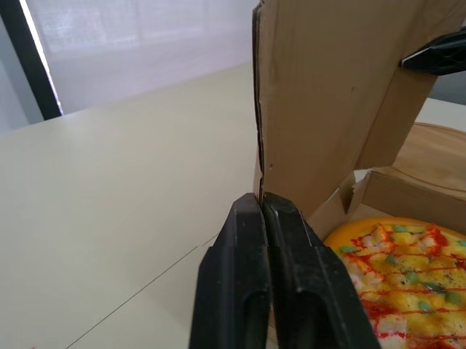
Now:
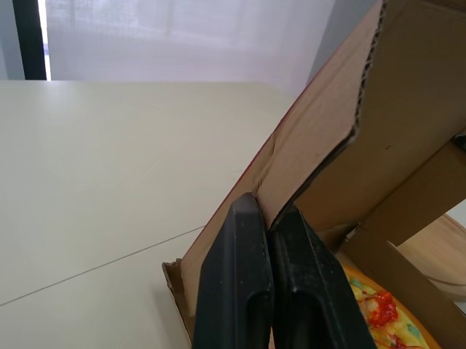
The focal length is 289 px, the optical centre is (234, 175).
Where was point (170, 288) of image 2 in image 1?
hidden
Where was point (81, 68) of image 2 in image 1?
[87, 94]
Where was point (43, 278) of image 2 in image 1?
[151, 281]
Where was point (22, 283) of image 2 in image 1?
[137, 289]
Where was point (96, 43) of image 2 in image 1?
[94, 66]
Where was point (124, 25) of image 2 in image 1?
[115, 41]
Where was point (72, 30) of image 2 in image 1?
[70, 61]
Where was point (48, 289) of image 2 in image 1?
[159, 288]
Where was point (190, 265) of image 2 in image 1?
hidden
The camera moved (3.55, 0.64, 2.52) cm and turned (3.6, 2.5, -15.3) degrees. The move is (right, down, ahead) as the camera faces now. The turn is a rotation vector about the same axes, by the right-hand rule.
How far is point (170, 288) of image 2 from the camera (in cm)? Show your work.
Same point in image 1: hidden, so can't triangulate
Depth by eye ~ 21.4 cm
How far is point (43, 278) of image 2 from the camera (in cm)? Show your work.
Same point in image 1: (151, 281)
Lens distortion: small
With the camera's turn undone = (151, 281) rotated by (-3.6, -2.5, 15.3) degrees = (107, 275)
Shift in x = 107 - 43 = 64 px
Pixels from centre = 107 - 234 = -127 px
Depth = (focal length * move right - pixels from centre * move ahead) / shift = (289 * 3.55 - (-127) * 2.52) / 64 = (1025.95 - (-320.04)) / 64 = 1345.99 / 64 = 21.0 cm
